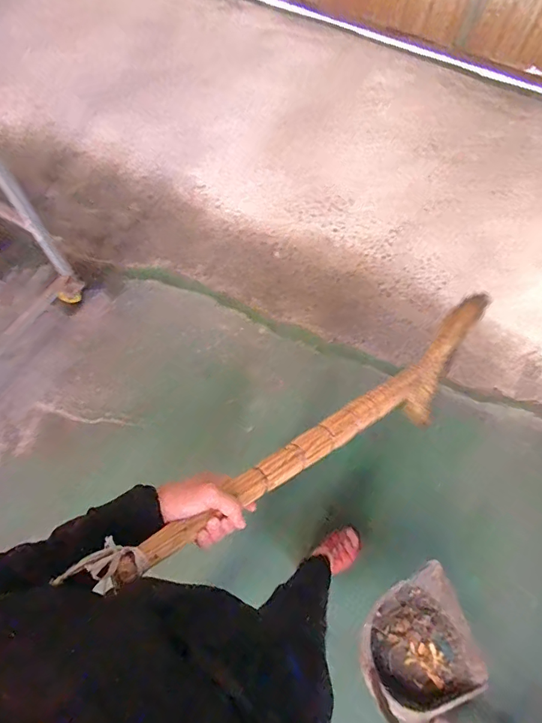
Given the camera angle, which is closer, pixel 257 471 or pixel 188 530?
pixel 188 530

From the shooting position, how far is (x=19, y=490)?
1.510m

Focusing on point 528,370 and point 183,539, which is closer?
point 183,539

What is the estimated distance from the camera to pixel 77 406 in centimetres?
153.3

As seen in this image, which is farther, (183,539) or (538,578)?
(538,578)

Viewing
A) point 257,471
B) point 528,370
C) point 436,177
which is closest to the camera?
point 257,471

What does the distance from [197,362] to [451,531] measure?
1169mm

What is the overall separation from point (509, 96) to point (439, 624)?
2598 millimetres

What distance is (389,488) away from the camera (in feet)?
5.466

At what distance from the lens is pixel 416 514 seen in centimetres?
163.7

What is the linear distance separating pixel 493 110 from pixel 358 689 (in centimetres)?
263.9

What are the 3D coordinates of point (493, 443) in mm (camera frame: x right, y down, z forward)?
(854, 313, 1582)

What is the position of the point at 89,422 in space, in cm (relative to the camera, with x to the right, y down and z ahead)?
(-66.5, 22.0, 154.0)

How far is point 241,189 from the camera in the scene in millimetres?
1836

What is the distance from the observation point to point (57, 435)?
152.0 cm

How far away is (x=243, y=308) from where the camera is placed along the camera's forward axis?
172.7 cm

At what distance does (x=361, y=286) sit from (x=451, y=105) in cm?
122.5

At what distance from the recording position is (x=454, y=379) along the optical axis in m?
1.542

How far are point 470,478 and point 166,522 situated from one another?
1.495m

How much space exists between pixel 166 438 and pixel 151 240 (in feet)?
2.960

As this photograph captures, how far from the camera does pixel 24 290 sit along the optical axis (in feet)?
5.725

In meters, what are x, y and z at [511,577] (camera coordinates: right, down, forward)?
(0.827, 0.739, 1.436)

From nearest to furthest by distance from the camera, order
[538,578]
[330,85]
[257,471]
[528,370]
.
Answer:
[257,471], [538,578], [528,370], [330,85]
